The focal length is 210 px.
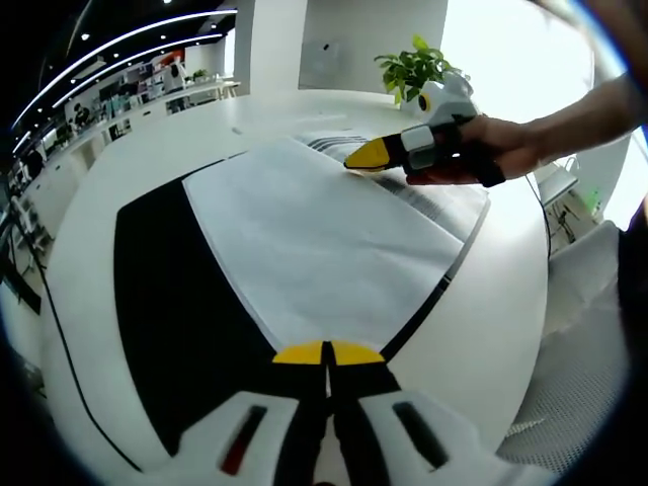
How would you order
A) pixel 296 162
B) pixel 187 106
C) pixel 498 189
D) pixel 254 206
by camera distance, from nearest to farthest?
pixel 254 206
pixel 296 162
pixel 498 189
pixel 187 106

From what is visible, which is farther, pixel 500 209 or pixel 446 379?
pixel 500 209

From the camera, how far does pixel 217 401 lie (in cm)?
8.7

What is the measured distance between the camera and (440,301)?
0.491 ft

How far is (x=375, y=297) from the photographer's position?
0.476ft

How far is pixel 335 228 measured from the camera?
0.188 metres

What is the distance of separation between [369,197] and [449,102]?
0.492 ft

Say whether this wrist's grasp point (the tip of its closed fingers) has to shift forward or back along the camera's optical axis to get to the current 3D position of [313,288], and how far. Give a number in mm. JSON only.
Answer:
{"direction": "forward", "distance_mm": 31}

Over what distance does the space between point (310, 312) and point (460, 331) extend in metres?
0.117

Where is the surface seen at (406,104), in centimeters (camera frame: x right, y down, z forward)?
(32.3, -55.9, 68.6)

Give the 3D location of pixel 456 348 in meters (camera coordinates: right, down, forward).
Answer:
(0.095, 0.078, 0.122)

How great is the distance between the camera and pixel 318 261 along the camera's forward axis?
0.163 metres

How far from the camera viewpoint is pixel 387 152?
20.1 cm

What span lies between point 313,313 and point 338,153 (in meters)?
0.233

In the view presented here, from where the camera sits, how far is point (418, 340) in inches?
4.99

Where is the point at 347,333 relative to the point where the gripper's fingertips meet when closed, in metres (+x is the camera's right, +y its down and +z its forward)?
(0.010, -0.001, 0.011)

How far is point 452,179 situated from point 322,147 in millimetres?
190

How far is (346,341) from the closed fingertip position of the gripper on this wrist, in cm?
1.2

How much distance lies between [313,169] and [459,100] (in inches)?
7.87

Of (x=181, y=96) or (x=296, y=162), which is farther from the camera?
(x=181, y=96)

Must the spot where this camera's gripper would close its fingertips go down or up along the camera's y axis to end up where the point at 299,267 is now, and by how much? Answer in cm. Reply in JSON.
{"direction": "up", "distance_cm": 4.0}

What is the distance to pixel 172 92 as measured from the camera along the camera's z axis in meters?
2.397

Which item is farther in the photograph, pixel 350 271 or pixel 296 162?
pixel 296 162

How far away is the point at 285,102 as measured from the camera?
60.4cm

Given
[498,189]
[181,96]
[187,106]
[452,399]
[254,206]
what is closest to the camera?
[452,399]

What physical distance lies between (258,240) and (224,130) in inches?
14.24

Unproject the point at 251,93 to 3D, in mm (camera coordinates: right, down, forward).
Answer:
(-935, -1863, 2063)
